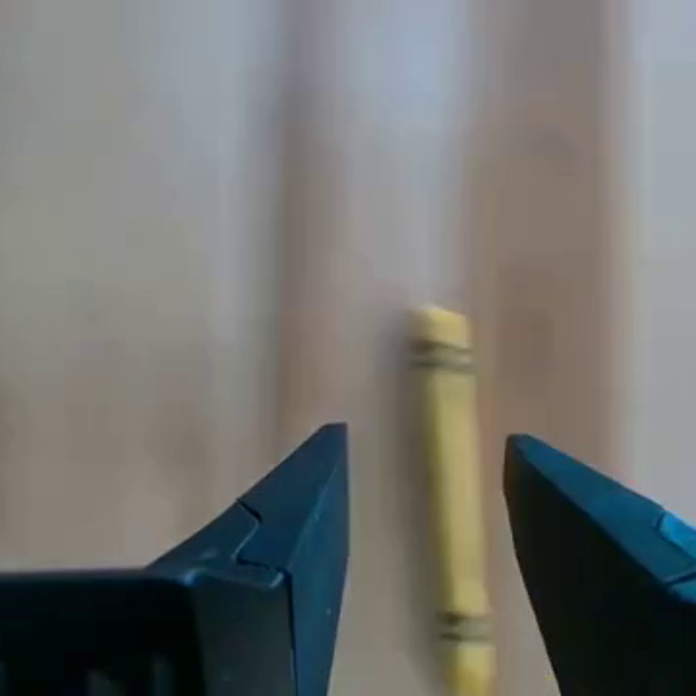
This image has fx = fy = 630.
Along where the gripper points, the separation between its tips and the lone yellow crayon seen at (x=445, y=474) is 3.2 cm.
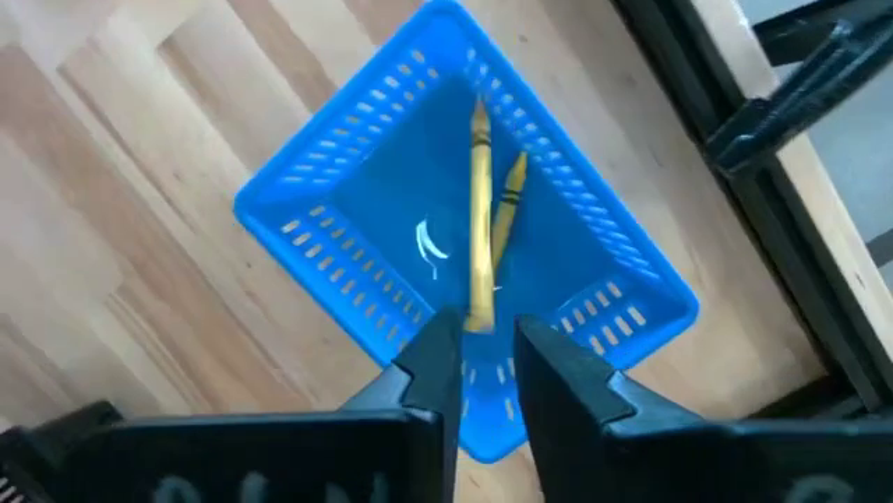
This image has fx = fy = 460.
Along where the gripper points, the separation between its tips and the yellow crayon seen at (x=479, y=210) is 10.1 cm.
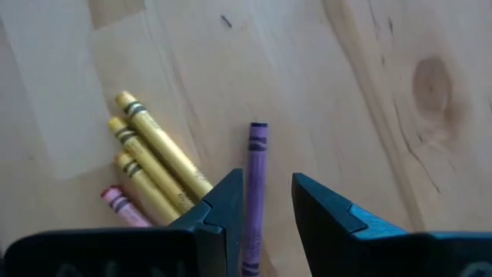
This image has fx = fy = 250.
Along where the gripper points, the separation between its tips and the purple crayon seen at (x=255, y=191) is 0.7 cm.
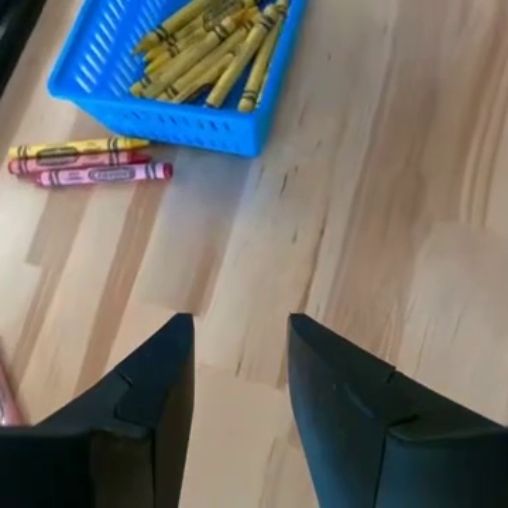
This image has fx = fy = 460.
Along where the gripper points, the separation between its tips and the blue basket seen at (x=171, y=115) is 12.2 cm.
